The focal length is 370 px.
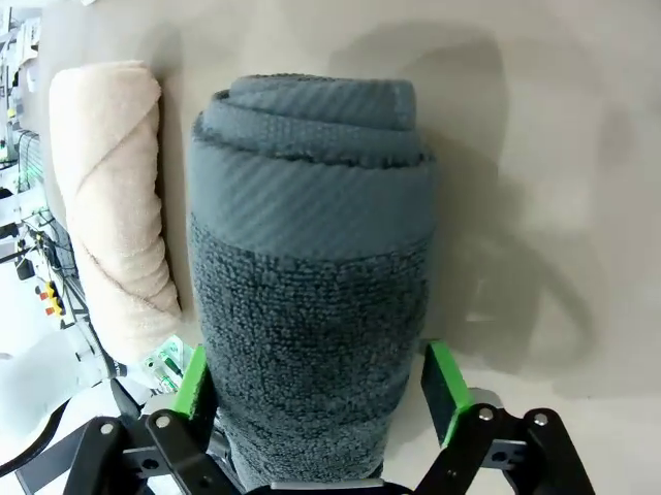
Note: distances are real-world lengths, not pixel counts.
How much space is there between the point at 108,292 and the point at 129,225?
2.01 inches

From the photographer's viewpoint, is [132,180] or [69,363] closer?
[132,180]

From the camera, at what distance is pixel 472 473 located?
0.075 m

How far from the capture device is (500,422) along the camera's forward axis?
9.1cm

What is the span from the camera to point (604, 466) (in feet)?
0.378

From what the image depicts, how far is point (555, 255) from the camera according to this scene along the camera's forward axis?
0.113 meters

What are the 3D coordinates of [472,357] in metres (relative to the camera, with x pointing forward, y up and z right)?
(0.145, -0.042, 0.058)

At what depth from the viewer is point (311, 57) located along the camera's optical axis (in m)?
0.147

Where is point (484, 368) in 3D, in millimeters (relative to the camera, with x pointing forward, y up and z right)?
(143, -47, 64)

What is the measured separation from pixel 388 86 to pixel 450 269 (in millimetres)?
82

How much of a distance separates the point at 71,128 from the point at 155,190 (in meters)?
0.089

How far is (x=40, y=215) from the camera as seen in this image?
120.0cm

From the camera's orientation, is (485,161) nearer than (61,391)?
Yes

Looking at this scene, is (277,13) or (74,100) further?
(74,100)

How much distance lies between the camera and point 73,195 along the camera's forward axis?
0.641 ft

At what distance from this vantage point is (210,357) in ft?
0.358

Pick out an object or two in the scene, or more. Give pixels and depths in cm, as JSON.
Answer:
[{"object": "dark grey towel", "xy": [311, 259], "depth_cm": 8.6}]

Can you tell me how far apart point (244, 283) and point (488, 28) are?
4.39 inches
